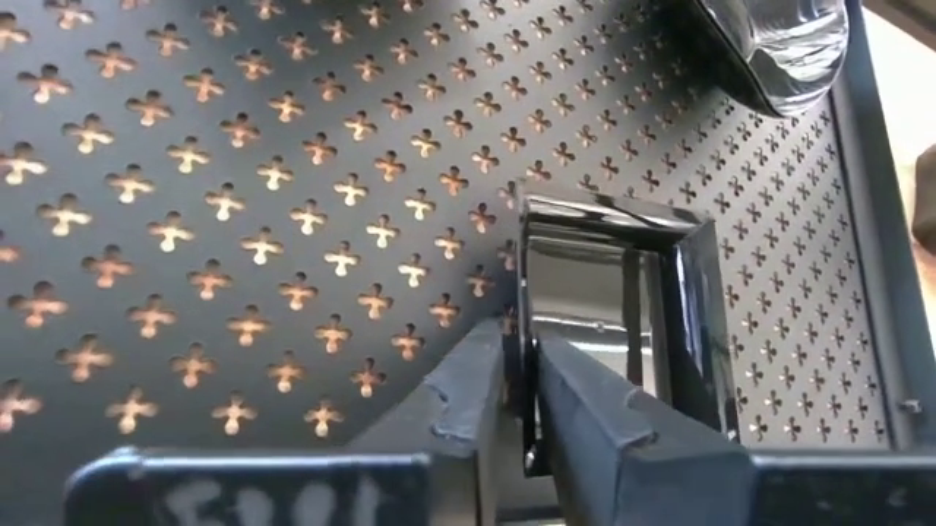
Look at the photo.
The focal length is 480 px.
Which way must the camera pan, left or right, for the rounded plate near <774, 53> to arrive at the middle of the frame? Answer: right
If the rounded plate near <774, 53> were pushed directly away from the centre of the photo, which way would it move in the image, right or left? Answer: right
